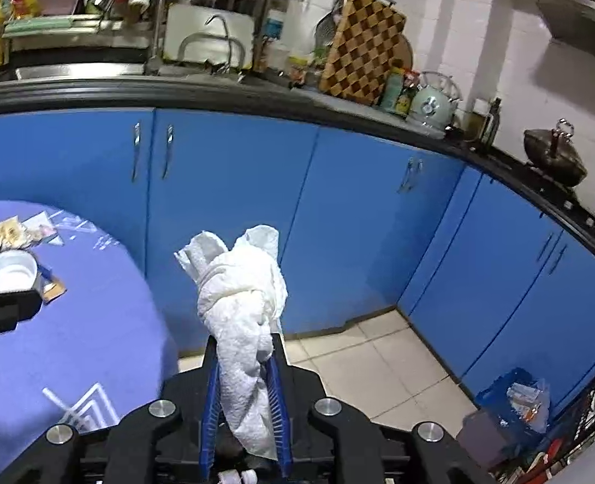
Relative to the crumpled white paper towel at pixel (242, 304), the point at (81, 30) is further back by 20 inches.
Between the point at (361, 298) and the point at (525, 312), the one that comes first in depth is the point at (525, 312).
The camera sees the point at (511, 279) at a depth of 39 inches.
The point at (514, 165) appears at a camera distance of 53 inches.
